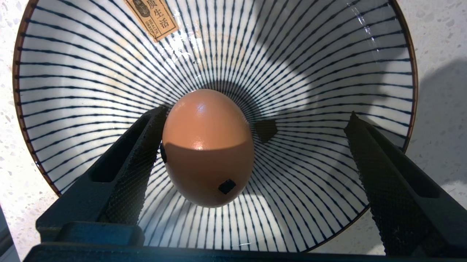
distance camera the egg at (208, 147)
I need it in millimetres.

94 mm

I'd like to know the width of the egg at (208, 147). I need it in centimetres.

3.8 cm

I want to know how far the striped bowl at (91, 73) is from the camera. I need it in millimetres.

117 mm

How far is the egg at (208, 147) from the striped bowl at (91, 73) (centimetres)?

7.4 cm

